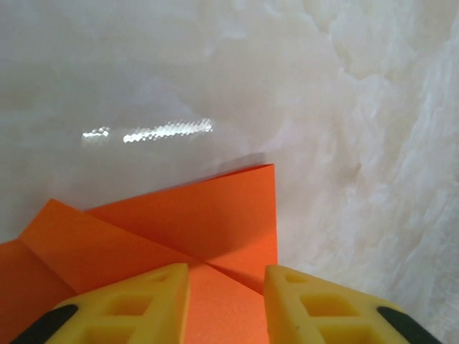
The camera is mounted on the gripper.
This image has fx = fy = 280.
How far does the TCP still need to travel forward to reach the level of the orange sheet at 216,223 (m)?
~0.009m

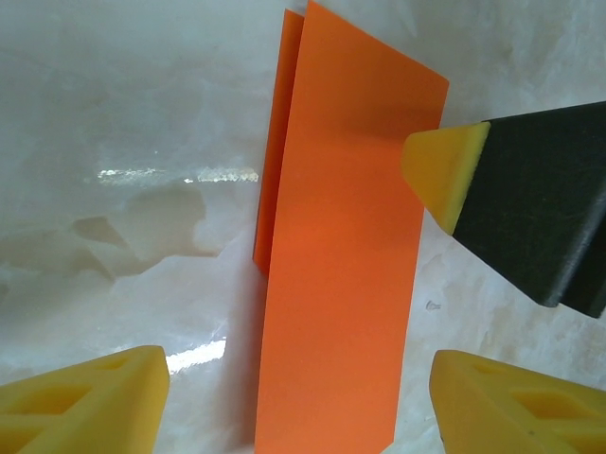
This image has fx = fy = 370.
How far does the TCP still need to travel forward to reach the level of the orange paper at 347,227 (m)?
~0.081m

